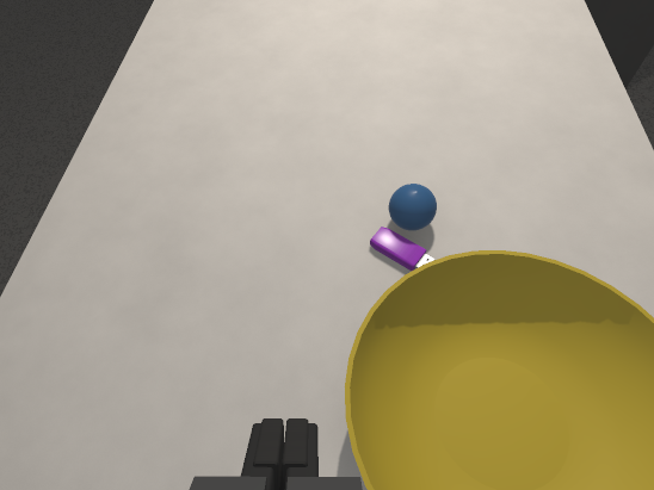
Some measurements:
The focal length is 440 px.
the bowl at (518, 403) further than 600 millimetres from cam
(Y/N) N
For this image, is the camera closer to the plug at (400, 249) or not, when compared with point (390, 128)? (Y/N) Y
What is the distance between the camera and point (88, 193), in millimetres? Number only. 400
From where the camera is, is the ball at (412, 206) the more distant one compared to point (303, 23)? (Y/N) N
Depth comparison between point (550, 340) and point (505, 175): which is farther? point (505, 175)
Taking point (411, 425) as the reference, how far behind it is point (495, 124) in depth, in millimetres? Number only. 154
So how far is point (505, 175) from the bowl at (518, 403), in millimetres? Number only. 199
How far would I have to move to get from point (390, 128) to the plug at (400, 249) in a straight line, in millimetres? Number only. 148
